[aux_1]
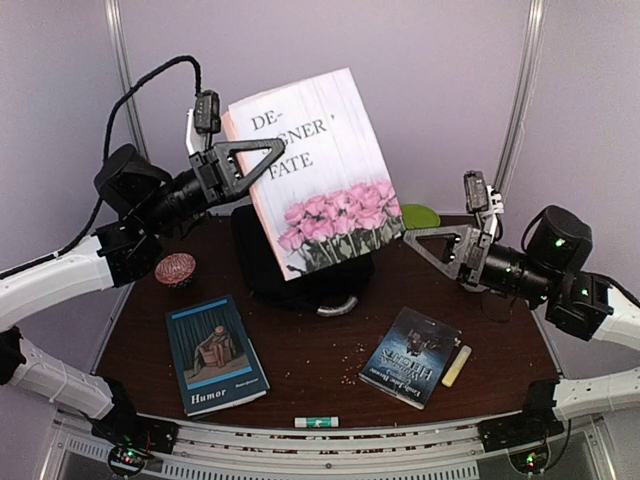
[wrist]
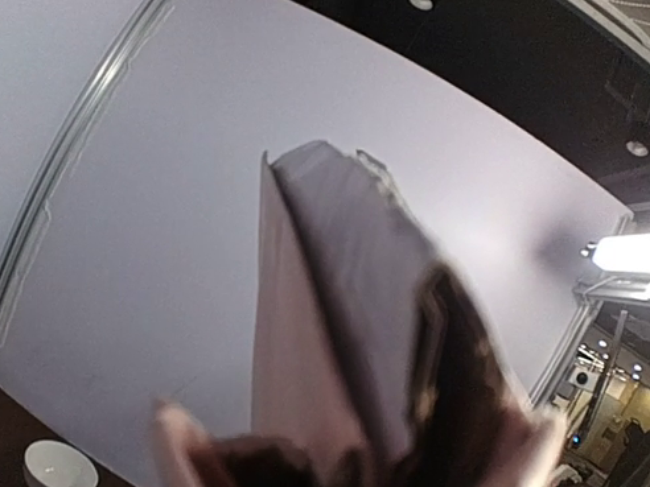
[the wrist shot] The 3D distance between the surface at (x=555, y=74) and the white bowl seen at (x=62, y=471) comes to 3.2 metres.
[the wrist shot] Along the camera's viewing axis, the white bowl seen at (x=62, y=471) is 0.5 metres out.
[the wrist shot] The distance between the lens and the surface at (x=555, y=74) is 2.6 metres.
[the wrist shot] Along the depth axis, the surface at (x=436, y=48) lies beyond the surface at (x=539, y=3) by 1.0 metres.
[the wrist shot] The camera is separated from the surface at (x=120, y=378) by 0.7 metres.
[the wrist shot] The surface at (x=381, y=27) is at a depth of 3.2 metres.
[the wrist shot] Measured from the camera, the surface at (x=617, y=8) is 1.3 metres away.
